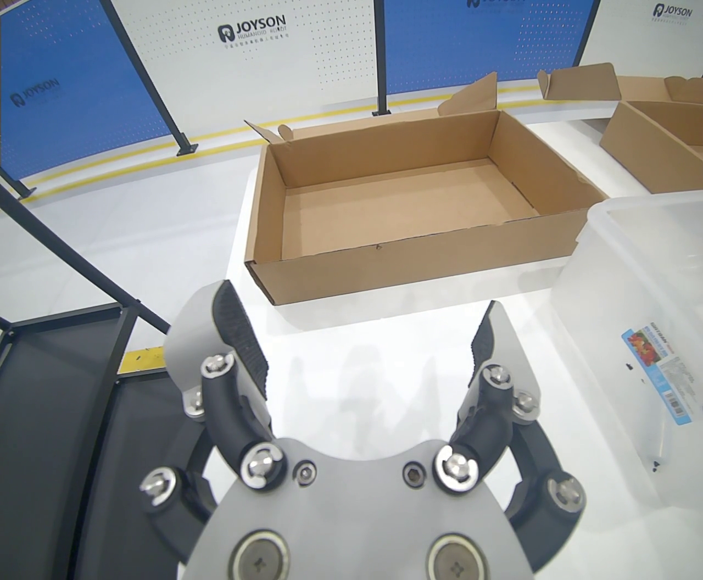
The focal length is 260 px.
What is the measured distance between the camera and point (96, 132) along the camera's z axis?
1.567 m

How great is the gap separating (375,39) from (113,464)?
2.106 meters

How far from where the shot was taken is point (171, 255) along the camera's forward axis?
4.074 ft

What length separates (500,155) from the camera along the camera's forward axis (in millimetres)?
351

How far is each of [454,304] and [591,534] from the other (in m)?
0.179

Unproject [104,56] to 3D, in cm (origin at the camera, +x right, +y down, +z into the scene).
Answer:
(-130.3, -127.0, 124.9)

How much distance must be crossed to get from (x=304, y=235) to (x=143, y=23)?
178.9 centimetres

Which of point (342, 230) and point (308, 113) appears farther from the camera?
point (308, 113)

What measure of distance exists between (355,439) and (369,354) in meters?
0.065

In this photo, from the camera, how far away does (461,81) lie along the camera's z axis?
156.6 centimetres

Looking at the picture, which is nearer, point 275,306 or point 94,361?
point 275,306

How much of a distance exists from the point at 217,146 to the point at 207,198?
0.479 metres

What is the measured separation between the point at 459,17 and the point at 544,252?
180.3cm

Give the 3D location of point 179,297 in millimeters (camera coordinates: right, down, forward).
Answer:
(-699, 25, 1093)

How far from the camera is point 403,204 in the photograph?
1.109 ft

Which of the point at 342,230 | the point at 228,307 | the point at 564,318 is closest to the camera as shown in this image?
the point at 228,307

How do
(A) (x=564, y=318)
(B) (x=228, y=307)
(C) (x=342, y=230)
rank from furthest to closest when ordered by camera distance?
(C) (x=342, y=230), (A) (x=564, y=318), (B) (x=228, y=307)

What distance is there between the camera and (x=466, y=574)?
0.046 m

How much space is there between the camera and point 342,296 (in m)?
0.258

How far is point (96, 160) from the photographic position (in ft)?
5.641

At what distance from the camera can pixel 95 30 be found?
1.144m

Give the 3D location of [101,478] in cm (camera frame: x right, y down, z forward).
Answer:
(-64.9, 49.7, 63.7)

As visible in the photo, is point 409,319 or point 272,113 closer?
point 409,319
